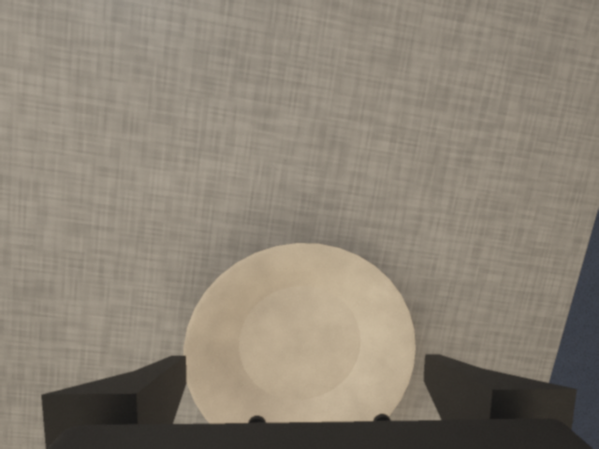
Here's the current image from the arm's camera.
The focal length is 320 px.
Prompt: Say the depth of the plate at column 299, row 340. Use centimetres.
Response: 24.3

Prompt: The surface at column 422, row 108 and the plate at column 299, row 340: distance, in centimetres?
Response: 19.0

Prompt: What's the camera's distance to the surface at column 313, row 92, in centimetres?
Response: 22.1

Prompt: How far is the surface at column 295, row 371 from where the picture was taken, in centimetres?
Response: 24.7

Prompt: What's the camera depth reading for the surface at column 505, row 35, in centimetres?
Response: 22.5

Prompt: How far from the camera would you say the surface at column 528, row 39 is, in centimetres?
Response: 22.7

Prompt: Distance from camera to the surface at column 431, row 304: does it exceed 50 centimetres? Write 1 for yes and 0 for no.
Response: 0

